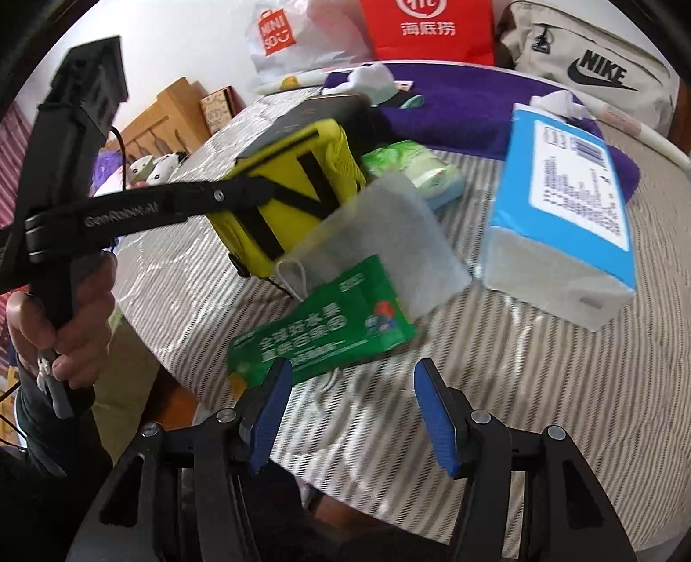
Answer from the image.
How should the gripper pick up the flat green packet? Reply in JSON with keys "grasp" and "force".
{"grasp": "pinch it by one edge", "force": "light"}
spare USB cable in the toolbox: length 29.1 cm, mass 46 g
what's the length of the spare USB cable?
The spare USB cable is 29.1 cm long.
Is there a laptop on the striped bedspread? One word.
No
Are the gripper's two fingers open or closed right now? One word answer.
Open
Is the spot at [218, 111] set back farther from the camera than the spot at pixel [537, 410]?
yes
